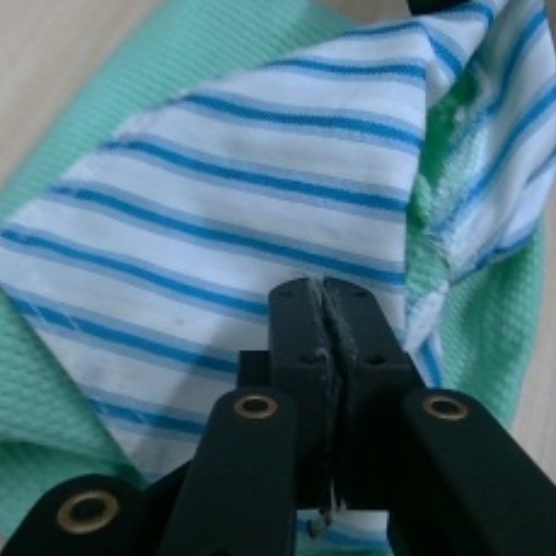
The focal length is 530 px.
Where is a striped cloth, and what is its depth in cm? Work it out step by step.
Location: (271, 182)
Opposite edges: (35, 326), (555, 156)
Size in the image = √((555 − 35)² + (326 − 156)²) = 547 px
Actual size ≈ 12.1 cm
Depth = focal length × actual size / size in the image = 530 × 12.1 / 547 = 11.7 cm
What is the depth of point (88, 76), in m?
0.167
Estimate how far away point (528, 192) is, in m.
0.111
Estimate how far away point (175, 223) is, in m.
0.127
